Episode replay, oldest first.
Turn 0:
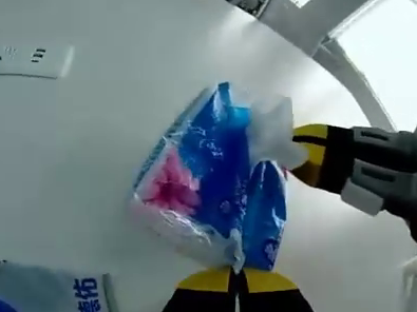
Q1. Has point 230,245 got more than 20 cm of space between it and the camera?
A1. No

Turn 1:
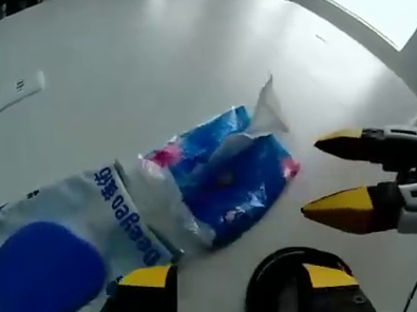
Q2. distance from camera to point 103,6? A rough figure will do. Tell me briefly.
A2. Seen from the camera, point 103,6 lies at a depth of 44 cm.

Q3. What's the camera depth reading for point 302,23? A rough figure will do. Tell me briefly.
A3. The depth of point 302,23 is 61 cm.

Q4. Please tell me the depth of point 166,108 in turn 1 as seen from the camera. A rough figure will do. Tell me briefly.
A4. The z-distance from the camera to point 166,108 in turn 1 is 26 cm.

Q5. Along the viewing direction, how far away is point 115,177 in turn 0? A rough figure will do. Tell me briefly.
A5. In camera coordinates, point 115,177 in turn 0 has a depth of 18 cm.

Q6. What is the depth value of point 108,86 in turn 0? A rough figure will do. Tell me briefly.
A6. The z-distance from the camera to point 108,86 in turn 0 is 22 cm.

